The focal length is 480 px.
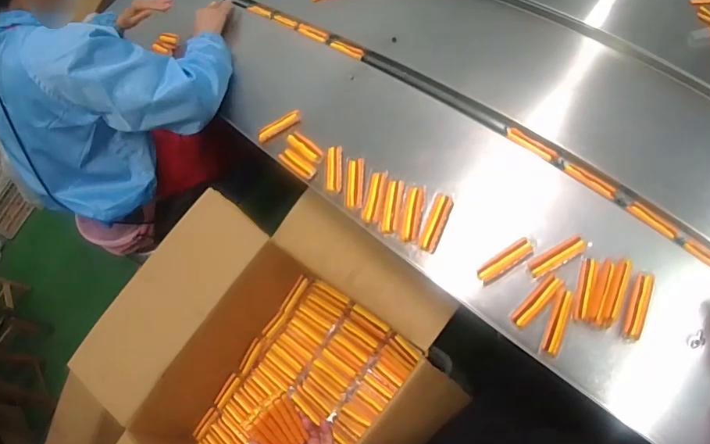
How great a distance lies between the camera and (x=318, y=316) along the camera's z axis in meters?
0.85

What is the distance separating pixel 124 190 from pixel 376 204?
1.685 feet

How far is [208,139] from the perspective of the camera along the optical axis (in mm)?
1060

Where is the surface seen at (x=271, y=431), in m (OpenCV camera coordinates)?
(-0.110, 0.261, 0.559)

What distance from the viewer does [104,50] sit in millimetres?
699

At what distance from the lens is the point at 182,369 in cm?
75.2

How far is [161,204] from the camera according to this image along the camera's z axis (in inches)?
40.47

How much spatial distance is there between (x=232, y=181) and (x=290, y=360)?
1.516ft

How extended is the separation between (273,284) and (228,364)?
7.30 inches

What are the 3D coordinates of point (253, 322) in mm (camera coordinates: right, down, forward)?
(-190, 183, 861)

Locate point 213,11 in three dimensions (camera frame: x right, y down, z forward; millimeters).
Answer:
(-330, -473, 985)

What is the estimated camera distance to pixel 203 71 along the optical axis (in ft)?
2.57

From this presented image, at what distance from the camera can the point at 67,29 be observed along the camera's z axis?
25.77 inches

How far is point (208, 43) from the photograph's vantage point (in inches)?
35.44

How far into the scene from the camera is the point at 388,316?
66.2 centimetres
